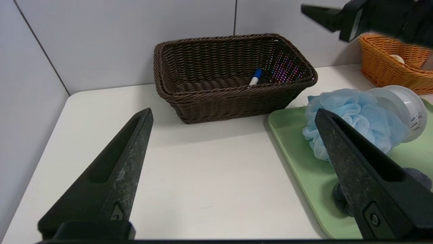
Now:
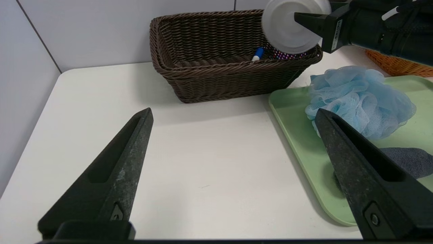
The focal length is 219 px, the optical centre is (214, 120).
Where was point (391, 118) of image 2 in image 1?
[384, 139]
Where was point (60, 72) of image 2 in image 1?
[68, 94]
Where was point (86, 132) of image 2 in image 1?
[92, 153]
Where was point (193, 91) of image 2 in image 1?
[194, 113]
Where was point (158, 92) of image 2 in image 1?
[161, 113]
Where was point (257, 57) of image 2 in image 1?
[255, 79]
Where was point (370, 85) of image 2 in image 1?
[363, 108]
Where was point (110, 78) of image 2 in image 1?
[116, 100]
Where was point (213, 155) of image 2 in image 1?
[214, 176]
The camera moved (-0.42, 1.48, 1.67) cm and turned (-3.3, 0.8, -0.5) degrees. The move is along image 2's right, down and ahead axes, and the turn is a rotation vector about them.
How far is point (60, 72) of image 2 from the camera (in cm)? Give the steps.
Same point in image 1: (68, 94)
Lens distortion: small
Corrected for the turn = (68, 94) rotated by (3.3, -0.8, 0.5) degrees = (63, 79)
Disparity in y = 79 - 72 = 7 px, too small to triangulate
Depth by eye ≈ 50.1 cm
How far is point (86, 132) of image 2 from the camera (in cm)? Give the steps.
Same point in image 1: (92, 153)
Lens distortion: small
Corrected for the turn = (92, 153) rotated by (3.3, -0.8, 0.5) degrees = (89, 139)
Disparity in y = 139 - 132 = 7 px, too small to triangulate
Depth by eye ≈ 37.9 cm
